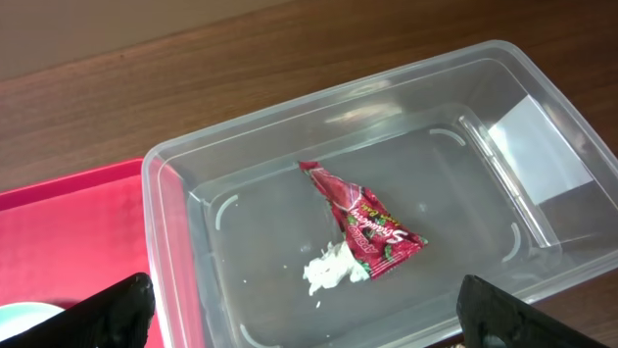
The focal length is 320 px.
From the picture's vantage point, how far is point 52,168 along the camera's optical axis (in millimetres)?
343

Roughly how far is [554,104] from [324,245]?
224mm

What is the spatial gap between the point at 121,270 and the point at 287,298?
159 millimetres

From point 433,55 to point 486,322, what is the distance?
385 mm

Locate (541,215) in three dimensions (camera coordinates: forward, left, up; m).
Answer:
(0.291, -0.213, -0.038)

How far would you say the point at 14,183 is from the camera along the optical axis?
0.337 m

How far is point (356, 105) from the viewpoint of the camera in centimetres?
27.3

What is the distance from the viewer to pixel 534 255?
0.962 ft

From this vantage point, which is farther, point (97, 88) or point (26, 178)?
point (97, 88)

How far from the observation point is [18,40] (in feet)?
1.350

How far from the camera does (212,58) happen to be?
1.322 feet

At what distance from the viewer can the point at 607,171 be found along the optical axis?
223mm

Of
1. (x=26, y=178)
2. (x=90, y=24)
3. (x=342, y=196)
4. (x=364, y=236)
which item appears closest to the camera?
(x=364, y=236)

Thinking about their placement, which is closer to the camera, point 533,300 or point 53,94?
point 533,300

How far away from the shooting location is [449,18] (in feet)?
1.395

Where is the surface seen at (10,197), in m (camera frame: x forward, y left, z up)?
(0.316, 0.303, -0.024)

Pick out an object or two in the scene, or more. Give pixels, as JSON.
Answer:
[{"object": "clear tub", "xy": [176, 232]}]

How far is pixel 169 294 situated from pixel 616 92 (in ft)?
1.664
